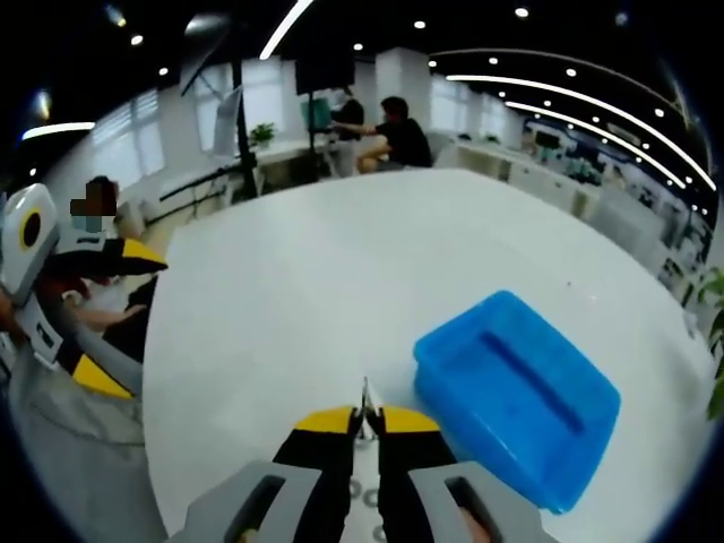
quick q: the spot at 338,371 under 50 centimetres from the cam? (Y/N) -> Y.
quick q: the spot at 317,319 under 60 centimetres from the cam? (Y/N) -> Y.
quick q: the spot at 204,179 under 100 centimetres from the cam? (Y/N) -> Y.
quick q: the spot at 371,105 under 500 centimetres from the cam? (Y/N) -> Y.
quick q: the spot at 554,164 under 100 centimetres from the cam? (Y/N) -> N.
